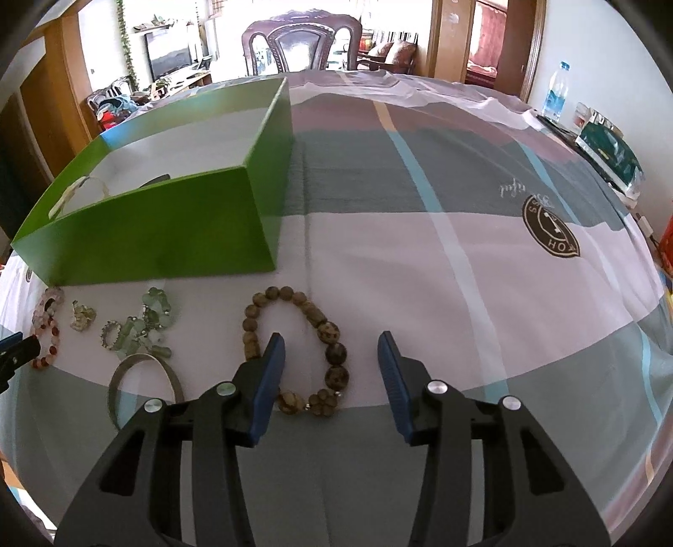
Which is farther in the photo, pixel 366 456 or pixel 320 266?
pixel 320 266

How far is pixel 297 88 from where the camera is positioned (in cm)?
40.7

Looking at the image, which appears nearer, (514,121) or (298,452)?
(298,452)

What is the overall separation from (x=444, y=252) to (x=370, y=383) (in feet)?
0.329

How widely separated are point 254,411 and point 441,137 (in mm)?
326

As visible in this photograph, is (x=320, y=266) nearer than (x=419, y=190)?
Yes

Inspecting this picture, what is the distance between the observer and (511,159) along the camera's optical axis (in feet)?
0.812

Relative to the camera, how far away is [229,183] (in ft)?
0.327

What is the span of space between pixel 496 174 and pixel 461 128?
10.9 cm

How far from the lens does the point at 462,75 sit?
4.762 ft

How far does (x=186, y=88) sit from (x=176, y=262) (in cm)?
437.3

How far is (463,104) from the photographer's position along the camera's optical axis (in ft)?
1.278

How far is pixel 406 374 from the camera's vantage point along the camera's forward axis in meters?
0.085

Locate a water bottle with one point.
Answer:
[555, 90]

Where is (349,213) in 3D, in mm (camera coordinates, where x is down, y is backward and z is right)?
(-44, -186, 12)

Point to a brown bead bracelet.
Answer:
[252, 314]

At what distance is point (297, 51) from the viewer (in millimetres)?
700

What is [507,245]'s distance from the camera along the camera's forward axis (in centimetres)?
16.8

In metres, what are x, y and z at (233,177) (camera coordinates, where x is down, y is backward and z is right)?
(-0.040, -0.098, -0.042)

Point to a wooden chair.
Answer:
(301, 40)
